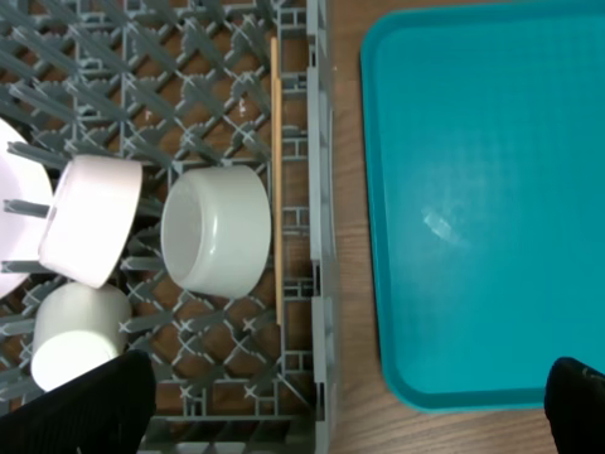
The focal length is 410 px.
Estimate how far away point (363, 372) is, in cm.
41.4
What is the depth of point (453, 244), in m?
0.420
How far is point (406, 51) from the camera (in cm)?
44.0
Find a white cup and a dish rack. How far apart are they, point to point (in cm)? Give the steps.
White cup: pixel (80, 341), depth ≈ 30.8 cm
Dish rack: pixel (107, 77), depth ≈ 43.3 cm
Gap across the image ≈ 25.2 cm
Depth gap = 43.3 − 30.8 = 12.5 cm
Total distance = √(gap across the image² + depth gap²) = √(25.2² + 12.5²) = 28.1 cm
